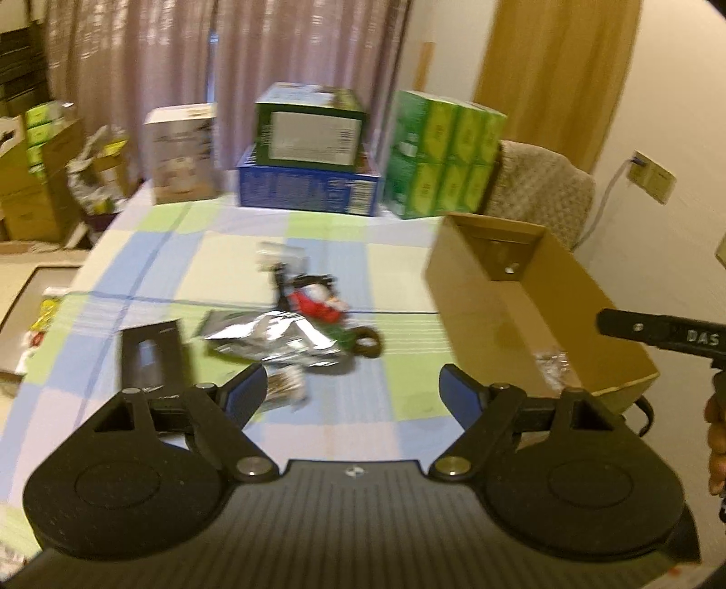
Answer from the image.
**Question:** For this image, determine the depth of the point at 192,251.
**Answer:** About 51 cm

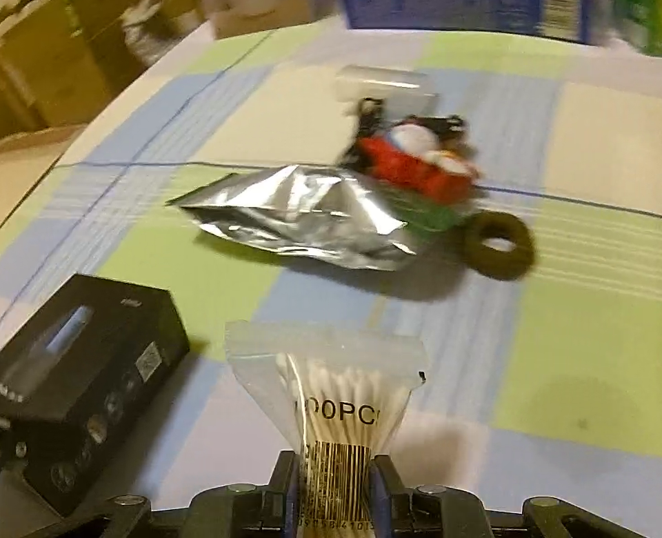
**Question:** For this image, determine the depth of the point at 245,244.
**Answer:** About 31 cm

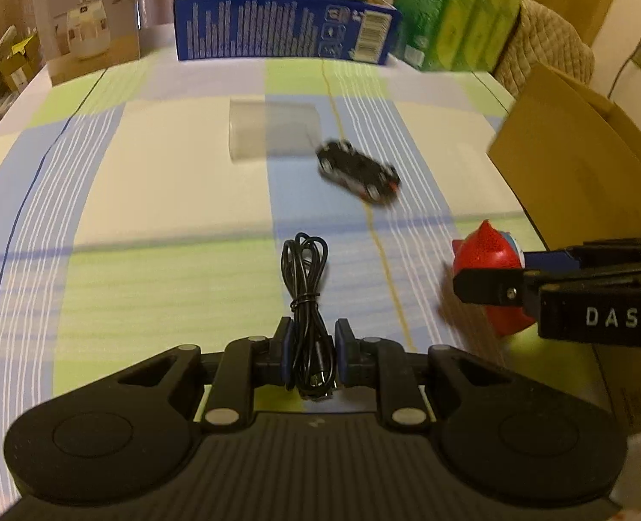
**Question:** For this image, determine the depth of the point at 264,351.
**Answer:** About 10 cm

